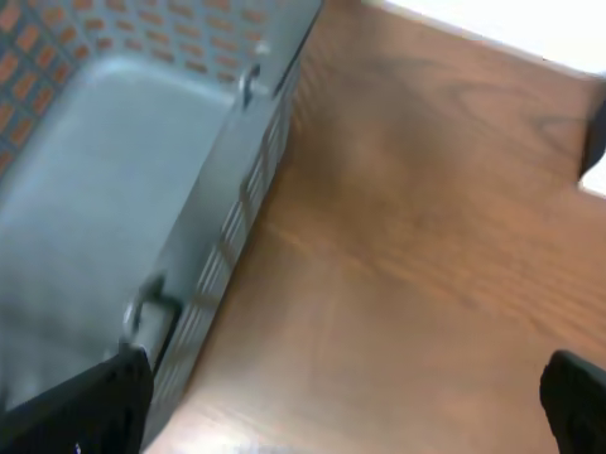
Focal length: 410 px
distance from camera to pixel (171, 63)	454 mm
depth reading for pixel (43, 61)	414 mm
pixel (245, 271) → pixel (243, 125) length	275 mm
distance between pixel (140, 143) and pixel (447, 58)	382 mm
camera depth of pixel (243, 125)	173 mm
